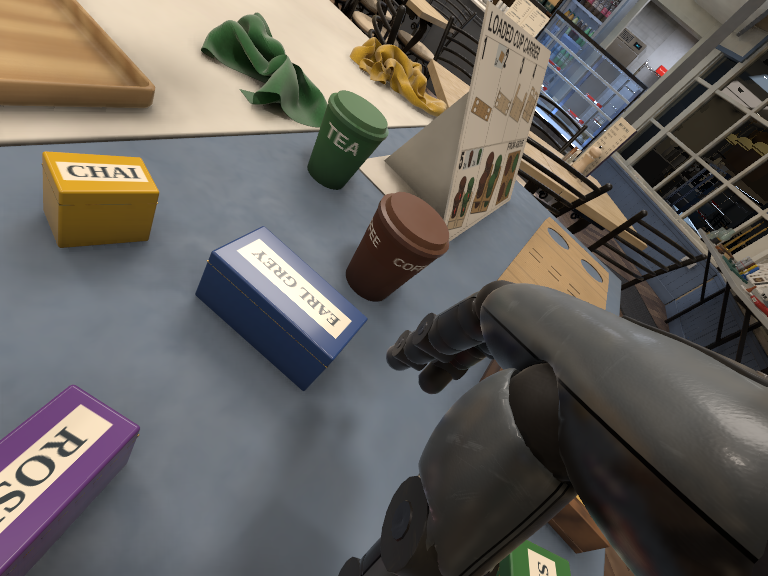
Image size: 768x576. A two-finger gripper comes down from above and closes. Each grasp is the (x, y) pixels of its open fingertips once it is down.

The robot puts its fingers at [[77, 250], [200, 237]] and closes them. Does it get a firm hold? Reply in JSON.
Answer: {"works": false, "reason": "misses"}

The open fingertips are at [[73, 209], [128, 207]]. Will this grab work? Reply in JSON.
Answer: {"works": false, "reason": "too_narrow"}

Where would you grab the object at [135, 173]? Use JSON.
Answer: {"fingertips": [[28, 212], [161, 204]]}

